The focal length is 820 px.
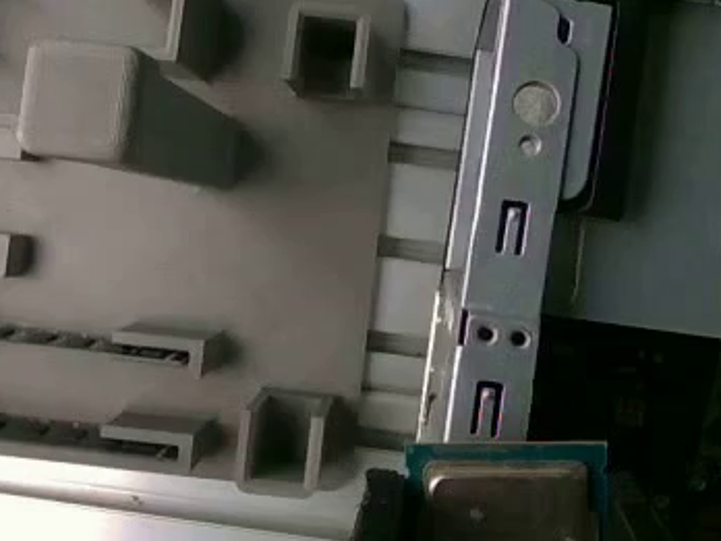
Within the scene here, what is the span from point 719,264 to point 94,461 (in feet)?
0.818

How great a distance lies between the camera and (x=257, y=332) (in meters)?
0.346

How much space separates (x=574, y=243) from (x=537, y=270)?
18mm

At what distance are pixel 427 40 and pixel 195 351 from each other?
0.513ft

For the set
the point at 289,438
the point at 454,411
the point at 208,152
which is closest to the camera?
the point at 454,411

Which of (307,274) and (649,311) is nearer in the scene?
(649,311)

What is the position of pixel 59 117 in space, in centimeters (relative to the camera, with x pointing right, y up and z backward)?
(-7.3, 3.8, -20.5)

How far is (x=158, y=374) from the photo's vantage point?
349 mm

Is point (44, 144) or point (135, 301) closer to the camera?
point (44, 144)

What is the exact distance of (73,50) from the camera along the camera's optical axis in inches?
8.03

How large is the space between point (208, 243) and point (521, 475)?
0.219 metres

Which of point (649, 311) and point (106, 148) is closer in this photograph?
point (649, 311)

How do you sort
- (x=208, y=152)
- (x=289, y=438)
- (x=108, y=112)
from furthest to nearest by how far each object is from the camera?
1. (x=289, y=438)
2. (x=208, y=152)
3. (x=108, y=112)

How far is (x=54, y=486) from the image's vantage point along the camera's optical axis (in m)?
0.365

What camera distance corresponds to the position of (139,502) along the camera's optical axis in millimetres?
363

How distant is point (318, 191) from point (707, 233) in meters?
0.190

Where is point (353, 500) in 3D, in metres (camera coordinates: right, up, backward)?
(-0.002, -0.095, -0.354)

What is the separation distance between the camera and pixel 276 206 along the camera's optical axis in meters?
0.342

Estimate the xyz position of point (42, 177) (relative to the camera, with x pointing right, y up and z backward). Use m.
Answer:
(-0.129, 0.039, -0.348)

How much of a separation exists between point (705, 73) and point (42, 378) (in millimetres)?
286

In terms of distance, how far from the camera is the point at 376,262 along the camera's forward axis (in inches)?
13.52

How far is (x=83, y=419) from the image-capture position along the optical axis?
0.353m

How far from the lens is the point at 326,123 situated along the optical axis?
0.339 meters
